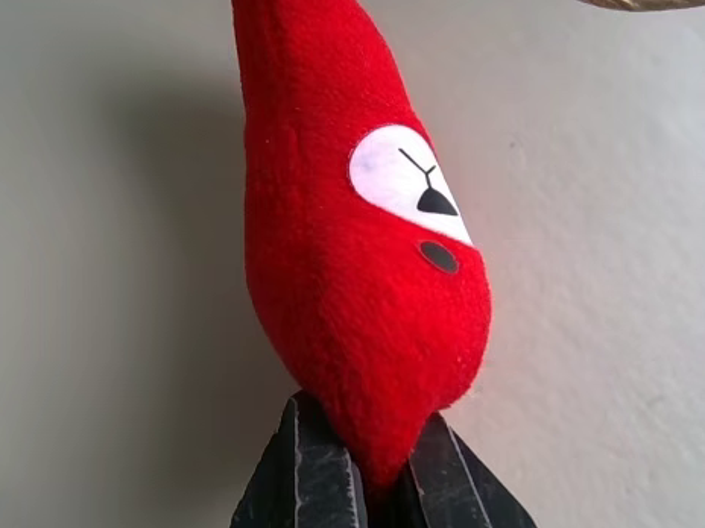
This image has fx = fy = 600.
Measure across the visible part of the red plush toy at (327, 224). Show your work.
Actual span ≈ 3.7 cm
Edge pixels: (247, 260), (443, 174)
Span in the image = √((443 − 247)² + (260 − 174)²) = 214 px
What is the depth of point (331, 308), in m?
0.079
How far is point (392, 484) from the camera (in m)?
0.072
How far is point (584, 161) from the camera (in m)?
0.126
